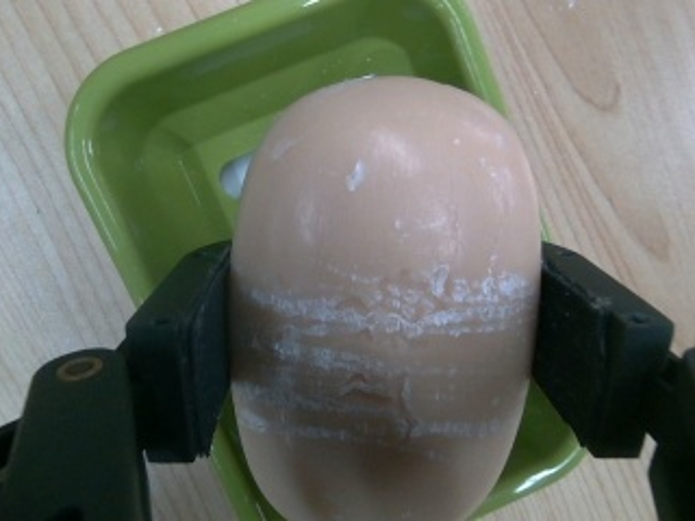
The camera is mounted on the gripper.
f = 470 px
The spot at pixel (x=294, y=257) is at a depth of 70 mm.
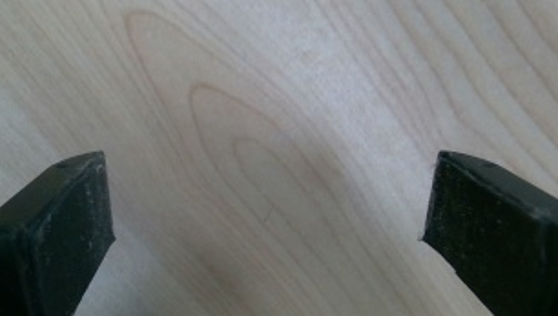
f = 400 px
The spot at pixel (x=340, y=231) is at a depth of 139 mm.
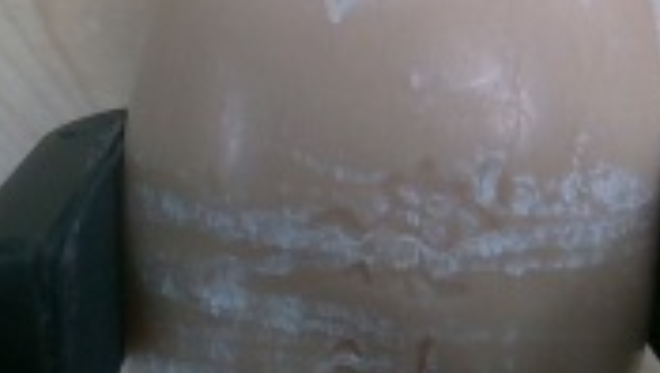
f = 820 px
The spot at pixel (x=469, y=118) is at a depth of 68 mm.
